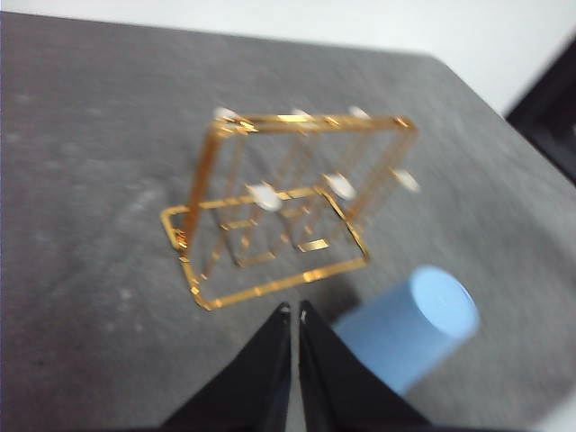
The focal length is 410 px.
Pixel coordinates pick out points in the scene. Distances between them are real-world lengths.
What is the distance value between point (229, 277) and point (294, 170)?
21.8 cm

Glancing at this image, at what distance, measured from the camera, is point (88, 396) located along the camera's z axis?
328 mm

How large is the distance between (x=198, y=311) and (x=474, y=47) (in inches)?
43.23

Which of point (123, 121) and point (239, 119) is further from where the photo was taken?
point (123, 121)

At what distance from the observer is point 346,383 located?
7.8 centimetres

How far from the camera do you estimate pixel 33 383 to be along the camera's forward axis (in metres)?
0.320

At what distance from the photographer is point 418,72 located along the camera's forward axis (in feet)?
3.316

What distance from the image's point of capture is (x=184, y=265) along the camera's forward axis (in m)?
0.430

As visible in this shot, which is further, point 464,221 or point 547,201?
point 547,201

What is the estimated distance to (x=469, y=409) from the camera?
442mm

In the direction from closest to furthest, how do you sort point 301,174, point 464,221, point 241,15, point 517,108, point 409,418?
1. point 409,418
2. point 301,174
3. point 464,221
4. point 241,15
5. point 517,108

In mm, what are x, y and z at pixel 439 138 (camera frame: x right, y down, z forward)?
(290, -157, 820)

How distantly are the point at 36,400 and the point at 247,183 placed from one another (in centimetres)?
32.8

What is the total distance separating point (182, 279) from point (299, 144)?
31.1cm

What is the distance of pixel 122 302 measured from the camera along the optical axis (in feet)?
1.263

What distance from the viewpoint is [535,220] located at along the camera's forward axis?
2.426 ft

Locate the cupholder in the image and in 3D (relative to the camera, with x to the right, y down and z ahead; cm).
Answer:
(271, 202), at (-1.9, -1.1, 32.8)

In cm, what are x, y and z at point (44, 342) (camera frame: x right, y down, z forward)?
(-20.8, 10.5, 34.1)
